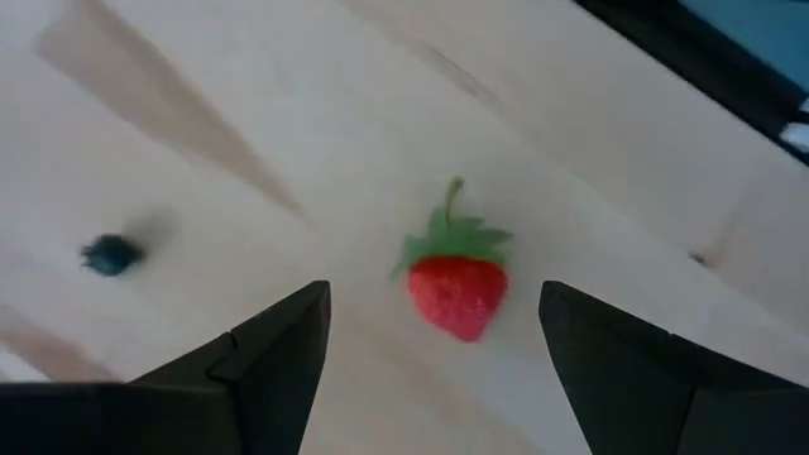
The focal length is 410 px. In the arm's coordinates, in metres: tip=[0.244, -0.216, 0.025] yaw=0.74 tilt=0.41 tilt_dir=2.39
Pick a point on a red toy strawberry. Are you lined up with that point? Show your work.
Red toy strawberry: pixel (453, 259)
Where the gripper would land: (443, 296)
Offset right in the picture ≈ 0.004 m
Offset up in the picture ≈ 0.011 m
Picture right, in the arm's axes = (cos(yaw), sin(yaw)) = (cos(0.74), sin(0.74)) = (0.738, 0.674)
Picture up, in the arm's axes = (-sin(yaw), cos(yaw)) = (-0.674, 0.738)
Move = offset right × picture right + offset up × picture up = 0.004 × (0.738, 0.674) + 0.011 × (-0.674, 0.738) = (-0.004, 0.011) m
New position = tip + move = (0.244, -0.216) + (-0.004, 0.011) = (0.240, -0.205) m
Distance to move = √((-0.004)² + 0.011²) = 0.012 m
Lined up (within 0.02 m)? 0.012 < 0.02, so yes
